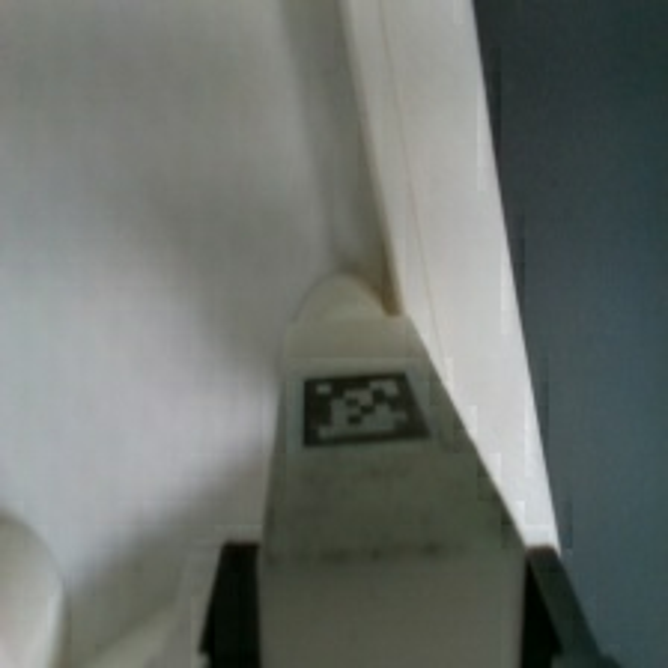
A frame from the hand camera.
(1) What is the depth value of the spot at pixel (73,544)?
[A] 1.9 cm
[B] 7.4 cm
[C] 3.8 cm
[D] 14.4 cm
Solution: D
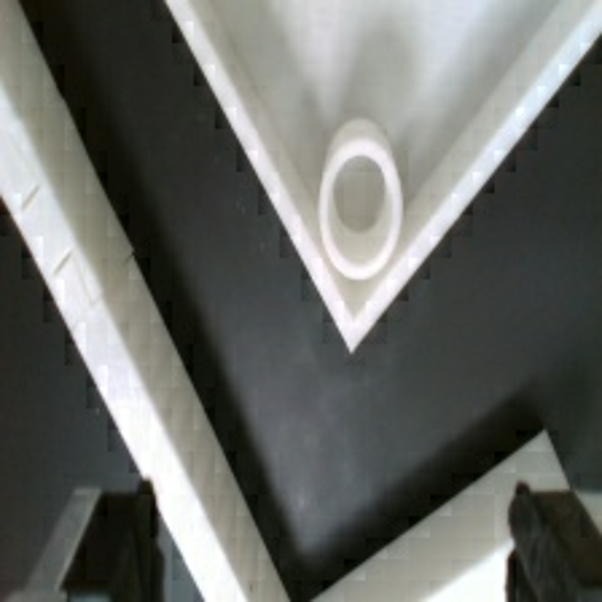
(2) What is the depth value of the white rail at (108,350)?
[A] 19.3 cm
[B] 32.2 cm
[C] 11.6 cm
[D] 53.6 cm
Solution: A
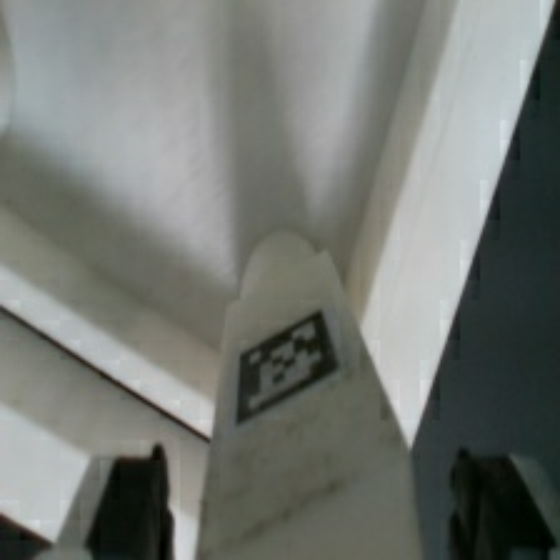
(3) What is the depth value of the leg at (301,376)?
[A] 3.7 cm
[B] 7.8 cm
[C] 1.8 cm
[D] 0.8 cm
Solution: B
